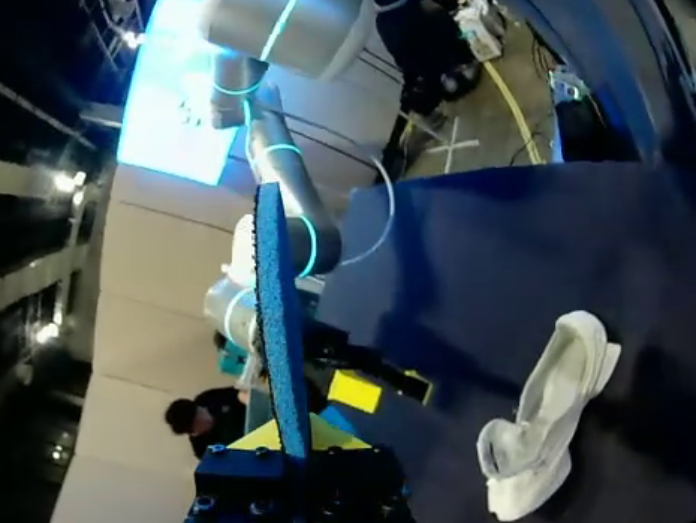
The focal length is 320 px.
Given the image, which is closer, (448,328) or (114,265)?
(448,328)

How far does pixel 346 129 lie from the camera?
7.103ft

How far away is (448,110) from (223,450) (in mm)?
2323

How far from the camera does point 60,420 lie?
341.2 cm

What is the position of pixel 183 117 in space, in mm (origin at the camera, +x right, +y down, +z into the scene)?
(-815, -774, 1363)

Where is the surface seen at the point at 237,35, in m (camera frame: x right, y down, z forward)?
(-0.101, -0.238, 0.251)

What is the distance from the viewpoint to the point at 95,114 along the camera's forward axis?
3.504 meters

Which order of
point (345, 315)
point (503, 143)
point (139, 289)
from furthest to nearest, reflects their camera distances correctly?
point (139, 289)
point (503, 143)
point (345, 315)

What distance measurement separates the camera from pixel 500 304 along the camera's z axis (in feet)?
1.605

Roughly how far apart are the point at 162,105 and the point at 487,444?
177.6 centimetres

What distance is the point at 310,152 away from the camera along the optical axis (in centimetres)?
211.3

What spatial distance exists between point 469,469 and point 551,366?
22.9 centimetres

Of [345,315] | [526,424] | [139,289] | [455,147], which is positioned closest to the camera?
[526,424]

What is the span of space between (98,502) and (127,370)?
1.231 metres

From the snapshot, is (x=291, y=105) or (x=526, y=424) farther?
(x=291, y=105)

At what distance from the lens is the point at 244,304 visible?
1.346 feet

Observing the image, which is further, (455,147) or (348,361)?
(455,147)

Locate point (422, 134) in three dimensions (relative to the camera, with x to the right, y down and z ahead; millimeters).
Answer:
(565, -929, 2146)

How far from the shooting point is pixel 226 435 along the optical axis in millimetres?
1587

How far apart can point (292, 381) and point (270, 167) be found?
1.656 ft

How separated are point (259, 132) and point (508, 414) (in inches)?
25.46

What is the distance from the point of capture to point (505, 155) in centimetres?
145.7

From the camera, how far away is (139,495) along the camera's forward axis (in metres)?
1.391
